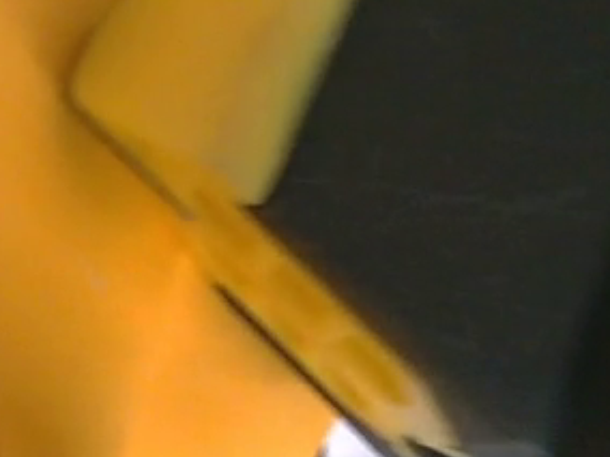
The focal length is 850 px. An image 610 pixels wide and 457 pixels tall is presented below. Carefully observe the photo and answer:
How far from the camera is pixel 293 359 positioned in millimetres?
124

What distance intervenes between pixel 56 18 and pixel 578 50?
63 millimetres

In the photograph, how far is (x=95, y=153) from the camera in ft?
0.363

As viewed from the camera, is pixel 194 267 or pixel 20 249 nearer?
pixel 20 249

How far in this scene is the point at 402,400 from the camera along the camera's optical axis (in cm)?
9.1

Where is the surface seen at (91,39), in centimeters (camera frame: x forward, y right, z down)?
(11.1, -2.8, -2.4)

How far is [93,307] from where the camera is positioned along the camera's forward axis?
0.111 metres

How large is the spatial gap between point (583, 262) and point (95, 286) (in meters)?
0.062

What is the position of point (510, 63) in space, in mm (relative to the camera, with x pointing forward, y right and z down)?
(83, 19, -15)

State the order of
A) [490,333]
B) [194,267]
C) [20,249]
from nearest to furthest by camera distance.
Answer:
[490,333], [20,249], [194,267]

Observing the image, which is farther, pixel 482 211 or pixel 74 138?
pixel 74 138

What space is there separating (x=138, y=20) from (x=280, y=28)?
0.083 feet

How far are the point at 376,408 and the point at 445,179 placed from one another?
36 millimetres

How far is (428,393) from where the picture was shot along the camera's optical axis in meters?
0.081

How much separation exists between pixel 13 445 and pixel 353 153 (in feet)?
0.195

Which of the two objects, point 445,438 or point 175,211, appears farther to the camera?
point 175,211

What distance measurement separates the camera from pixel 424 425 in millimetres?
91

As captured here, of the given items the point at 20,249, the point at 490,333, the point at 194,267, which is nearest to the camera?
the point at 490,333

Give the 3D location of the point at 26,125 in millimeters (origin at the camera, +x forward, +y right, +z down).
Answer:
(104, -34, -12)

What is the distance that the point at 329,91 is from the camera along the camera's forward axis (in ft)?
0.268

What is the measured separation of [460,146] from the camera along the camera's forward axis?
8.1cm

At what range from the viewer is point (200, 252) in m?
0.115
